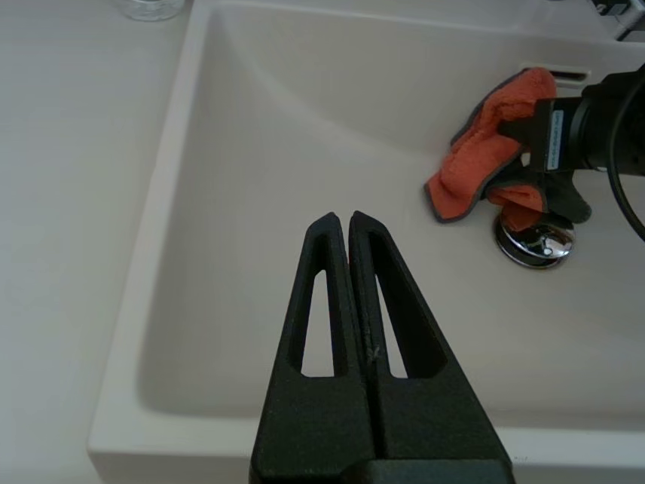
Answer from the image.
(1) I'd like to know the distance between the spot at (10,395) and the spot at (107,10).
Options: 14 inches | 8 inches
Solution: 14 inches
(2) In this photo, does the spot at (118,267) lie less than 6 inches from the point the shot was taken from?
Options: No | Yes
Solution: No
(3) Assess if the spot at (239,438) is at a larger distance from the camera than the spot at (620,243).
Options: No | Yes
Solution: No
